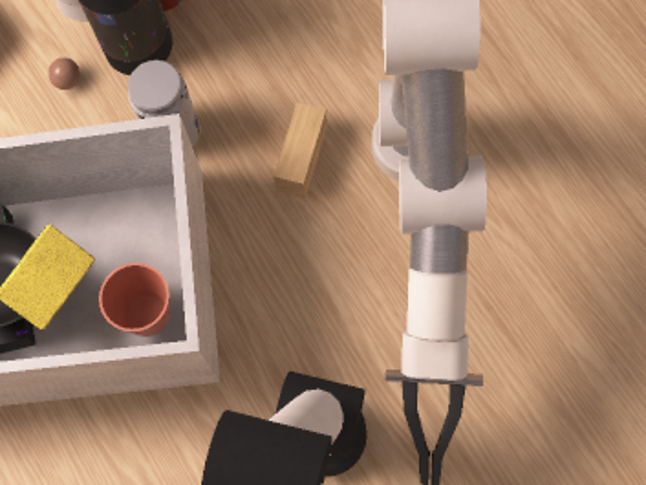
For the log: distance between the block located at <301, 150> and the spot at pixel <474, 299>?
Best guess: 26 centimetres.
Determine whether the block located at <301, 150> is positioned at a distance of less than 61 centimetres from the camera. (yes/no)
no
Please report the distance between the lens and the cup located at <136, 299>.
The depth is 132 centimetres.
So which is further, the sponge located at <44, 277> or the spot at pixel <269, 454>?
The sponge located at <44, 277> is further away.
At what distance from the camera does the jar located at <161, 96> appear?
Its depth is about 126 centimetres.
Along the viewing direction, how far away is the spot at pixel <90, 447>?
Approximately 128 centimetres.
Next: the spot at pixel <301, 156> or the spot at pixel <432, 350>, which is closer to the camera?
The spot at pixel <432, 350>.
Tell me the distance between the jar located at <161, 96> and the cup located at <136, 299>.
Around 24 centimetres.
